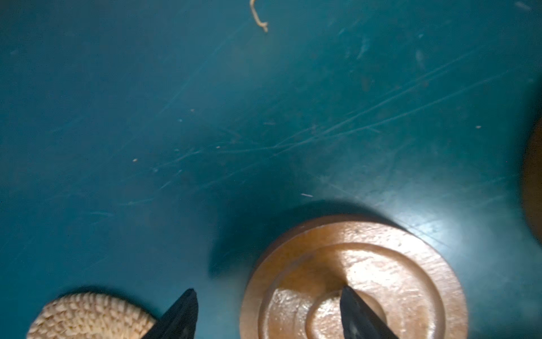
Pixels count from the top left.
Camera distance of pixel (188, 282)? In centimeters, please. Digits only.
10.6
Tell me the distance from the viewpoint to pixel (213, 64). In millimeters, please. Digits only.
84
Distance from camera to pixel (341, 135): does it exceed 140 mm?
no
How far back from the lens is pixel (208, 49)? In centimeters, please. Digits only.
8.3
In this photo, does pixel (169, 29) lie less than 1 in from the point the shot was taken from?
no
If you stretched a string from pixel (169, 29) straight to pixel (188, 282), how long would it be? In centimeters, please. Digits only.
11.6
